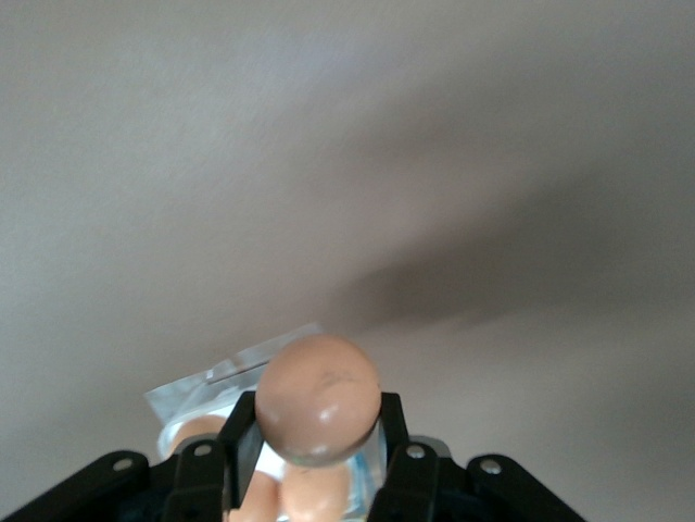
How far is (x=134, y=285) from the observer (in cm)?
25.4

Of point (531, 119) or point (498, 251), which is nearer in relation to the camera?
point (531, 119)

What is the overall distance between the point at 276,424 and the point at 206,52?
0.180m

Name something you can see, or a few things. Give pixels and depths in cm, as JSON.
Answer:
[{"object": "box", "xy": [187, 405], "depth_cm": 26.4}, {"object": "brown egg", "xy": [320, 397], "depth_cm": 13.4}]

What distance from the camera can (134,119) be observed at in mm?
222

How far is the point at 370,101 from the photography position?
0.211 metres

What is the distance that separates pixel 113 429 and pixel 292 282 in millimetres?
176

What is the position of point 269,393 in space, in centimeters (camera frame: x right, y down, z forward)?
(-2.6, 4.3, 13.8)

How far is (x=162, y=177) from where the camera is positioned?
23.1 cm

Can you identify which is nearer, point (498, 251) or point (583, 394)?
point (498, 251)

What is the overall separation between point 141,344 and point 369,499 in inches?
6.69

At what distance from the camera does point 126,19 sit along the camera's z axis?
206 millimetres

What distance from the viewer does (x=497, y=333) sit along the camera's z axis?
249mm

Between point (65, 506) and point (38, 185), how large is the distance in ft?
0.680

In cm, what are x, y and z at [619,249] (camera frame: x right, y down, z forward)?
(14.8, -0.7, 22.8)

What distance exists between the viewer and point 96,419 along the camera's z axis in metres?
0.291

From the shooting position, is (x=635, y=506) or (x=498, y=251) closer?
(x=498, y=251)

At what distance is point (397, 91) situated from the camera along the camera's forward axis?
0.686 ft
